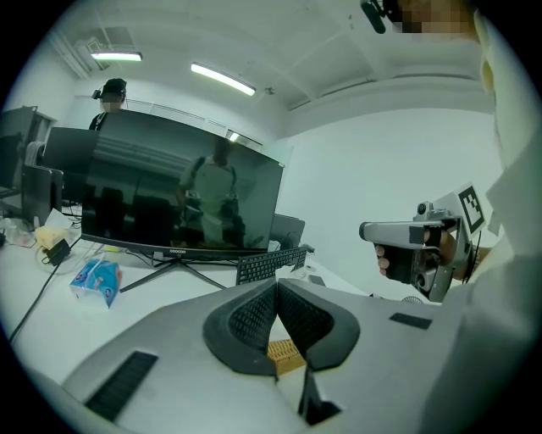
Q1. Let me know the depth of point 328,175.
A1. around 160.7 cm

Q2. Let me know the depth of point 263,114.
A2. around 265.2 cm

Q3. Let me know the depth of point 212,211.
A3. around 35.8 cm

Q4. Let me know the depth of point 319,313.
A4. around 6.1 cm

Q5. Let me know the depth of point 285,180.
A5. around 229.7 cm

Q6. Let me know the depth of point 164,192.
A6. around 27.6 cm

